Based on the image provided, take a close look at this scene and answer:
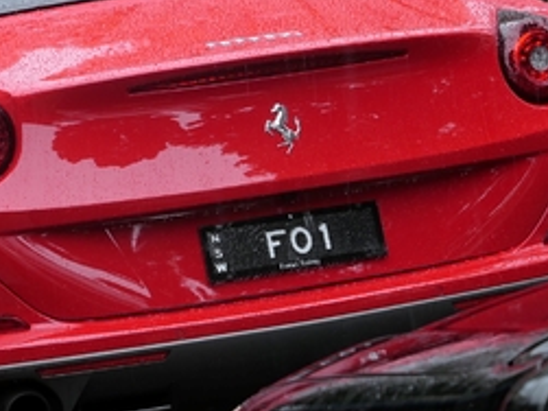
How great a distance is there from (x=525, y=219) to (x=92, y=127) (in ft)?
3.25

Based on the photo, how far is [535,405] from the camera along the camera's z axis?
2043 millimetres

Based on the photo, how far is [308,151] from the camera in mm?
4671

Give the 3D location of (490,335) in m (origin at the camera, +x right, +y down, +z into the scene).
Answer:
(0.27, 0.16, 2.79)

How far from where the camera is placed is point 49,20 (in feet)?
16.6

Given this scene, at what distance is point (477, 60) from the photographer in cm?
490

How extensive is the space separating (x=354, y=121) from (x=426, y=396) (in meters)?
2.31

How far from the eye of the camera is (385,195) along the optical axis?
476 centimetres

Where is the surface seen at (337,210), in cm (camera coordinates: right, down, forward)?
(13, 1, 473)

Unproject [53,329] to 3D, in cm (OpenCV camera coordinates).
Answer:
(-45, 25, 453)

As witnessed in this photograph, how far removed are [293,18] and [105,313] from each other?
0.82m

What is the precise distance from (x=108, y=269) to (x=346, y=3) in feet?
3.01

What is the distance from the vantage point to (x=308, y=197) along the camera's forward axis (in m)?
4.69

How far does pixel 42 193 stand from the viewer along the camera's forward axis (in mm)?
4531

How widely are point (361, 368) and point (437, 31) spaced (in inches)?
82.0

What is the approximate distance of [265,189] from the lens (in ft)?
15.2

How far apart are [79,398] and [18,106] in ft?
2.03

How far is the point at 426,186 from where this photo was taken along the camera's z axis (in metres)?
4.81
